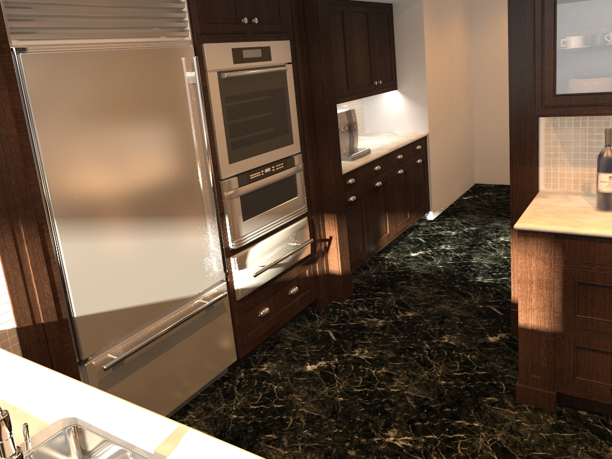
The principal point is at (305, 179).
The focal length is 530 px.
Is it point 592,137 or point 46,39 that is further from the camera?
point 592,137

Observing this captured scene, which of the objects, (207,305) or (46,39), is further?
(207,305)

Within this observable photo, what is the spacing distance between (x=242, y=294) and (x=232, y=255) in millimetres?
233

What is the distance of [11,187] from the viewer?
189 cm

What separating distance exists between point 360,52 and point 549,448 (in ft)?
10.9

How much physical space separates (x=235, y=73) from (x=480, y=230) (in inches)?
124

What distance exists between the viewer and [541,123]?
2.79m

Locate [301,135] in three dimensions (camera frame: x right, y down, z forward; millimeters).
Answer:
(-29, -283, 3424)

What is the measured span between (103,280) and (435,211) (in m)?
3.91

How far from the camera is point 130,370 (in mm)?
2357

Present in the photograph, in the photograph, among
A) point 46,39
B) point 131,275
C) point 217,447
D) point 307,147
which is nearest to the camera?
point 217,447

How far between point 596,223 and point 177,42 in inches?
81.3

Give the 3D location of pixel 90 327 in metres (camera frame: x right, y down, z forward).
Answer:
(-0.89, 0.61, 2.18)

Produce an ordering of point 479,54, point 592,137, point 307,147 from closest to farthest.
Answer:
point 592,137 → point 307,147 → point 479,54

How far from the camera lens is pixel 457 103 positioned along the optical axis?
5.92 metres

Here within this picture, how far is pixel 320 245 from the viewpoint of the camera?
366 centimetres

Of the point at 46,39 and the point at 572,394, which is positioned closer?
the point at 46,39

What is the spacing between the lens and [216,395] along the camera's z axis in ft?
9.33

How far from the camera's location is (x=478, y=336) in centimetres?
316

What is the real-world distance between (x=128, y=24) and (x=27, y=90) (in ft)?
1.87

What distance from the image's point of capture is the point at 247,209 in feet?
9.71

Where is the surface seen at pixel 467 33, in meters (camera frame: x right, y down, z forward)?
(1.88, -1.70, 6.13)

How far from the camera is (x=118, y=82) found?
7.36 feet
